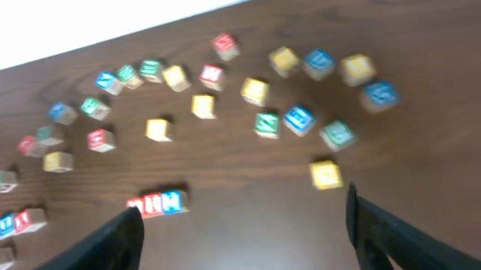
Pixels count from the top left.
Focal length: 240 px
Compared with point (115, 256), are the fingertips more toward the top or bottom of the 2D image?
top

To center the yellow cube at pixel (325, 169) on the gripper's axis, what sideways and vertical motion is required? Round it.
5 inches right; 5 inches down

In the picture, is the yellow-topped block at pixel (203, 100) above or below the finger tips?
above

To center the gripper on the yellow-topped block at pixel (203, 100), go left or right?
left

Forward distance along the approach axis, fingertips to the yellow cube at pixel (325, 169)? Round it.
~9 inches

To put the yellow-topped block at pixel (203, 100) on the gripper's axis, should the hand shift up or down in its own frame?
down

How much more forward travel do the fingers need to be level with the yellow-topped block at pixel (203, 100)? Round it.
~13 inches

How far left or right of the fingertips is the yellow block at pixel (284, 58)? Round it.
3 inches right

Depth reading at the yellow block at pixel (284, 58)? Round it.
~16 inches

